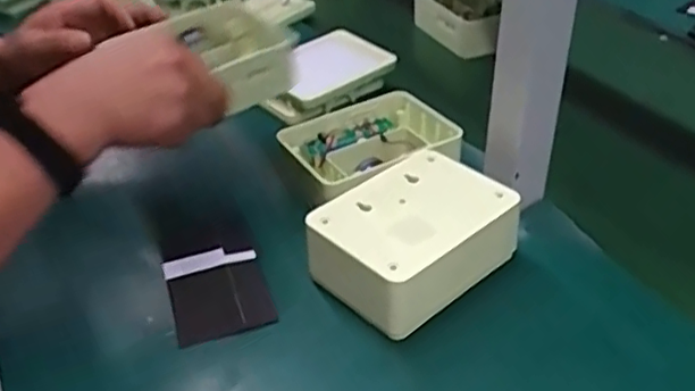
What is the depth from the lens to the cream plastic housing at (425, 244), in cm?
54.3
